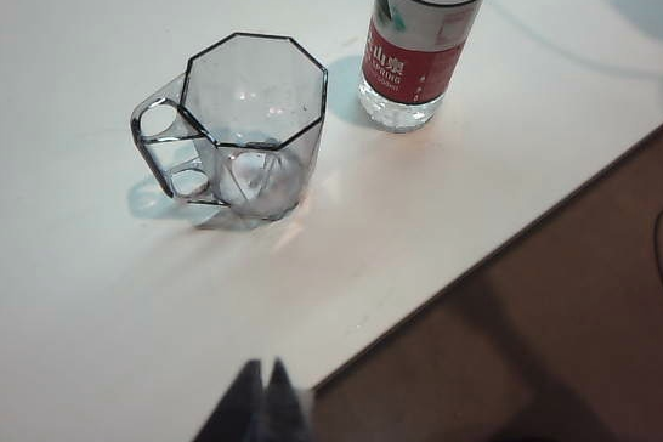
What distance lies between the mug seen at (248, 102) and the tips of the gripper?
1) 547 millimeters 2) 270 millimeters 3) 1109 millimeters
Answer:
2
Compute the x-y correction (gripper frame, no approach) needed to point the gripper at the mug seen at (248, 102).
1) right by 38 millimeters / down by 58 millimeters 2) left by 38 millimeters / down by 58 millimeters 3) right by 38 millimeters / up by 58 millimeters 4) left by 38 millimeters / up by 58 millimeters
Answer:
2
